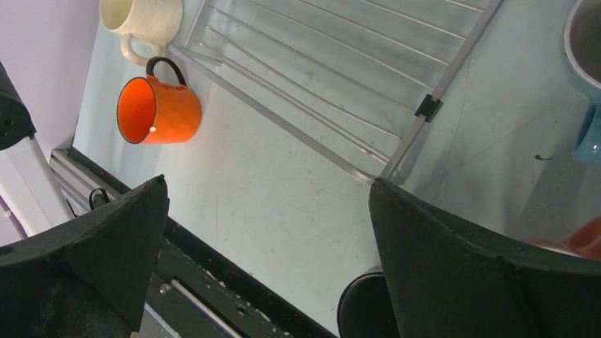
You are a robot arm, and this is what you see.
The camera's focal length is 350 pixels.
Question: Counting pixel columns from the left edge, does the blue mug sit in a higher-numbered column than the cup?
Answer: yes

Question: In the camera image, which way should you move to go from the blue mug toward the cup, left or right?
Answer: left

